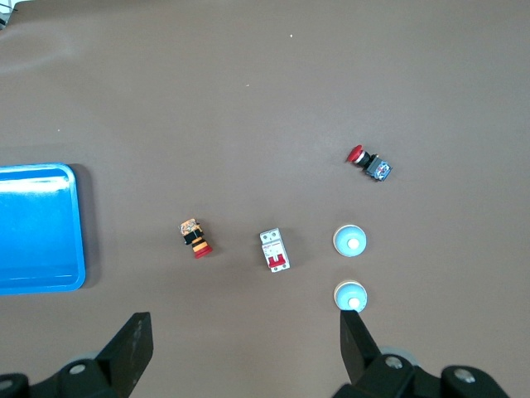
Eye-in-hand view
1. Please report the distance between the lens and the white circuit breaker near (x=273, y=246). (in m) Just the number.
0.587
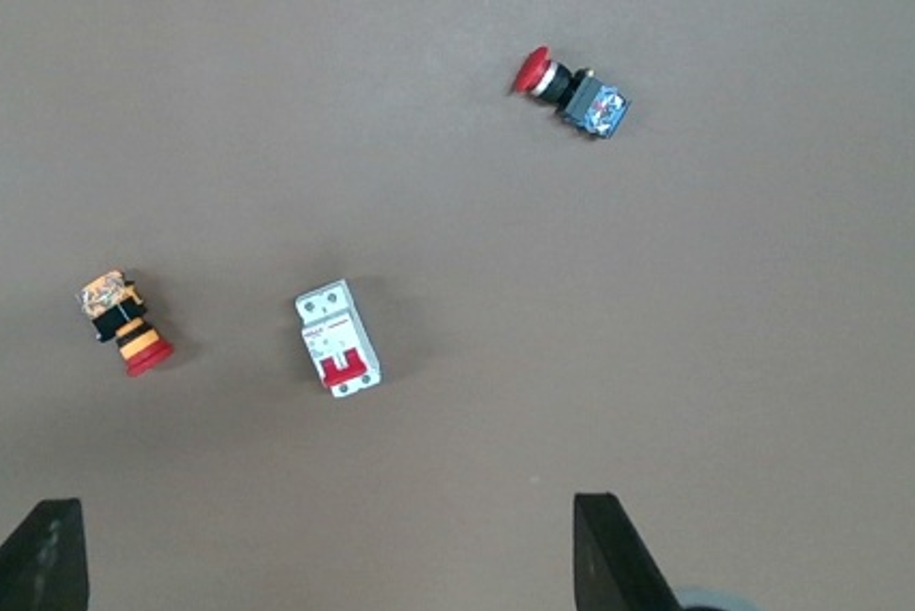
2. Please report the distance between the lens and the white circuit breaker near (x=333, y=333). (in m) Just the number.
0.572
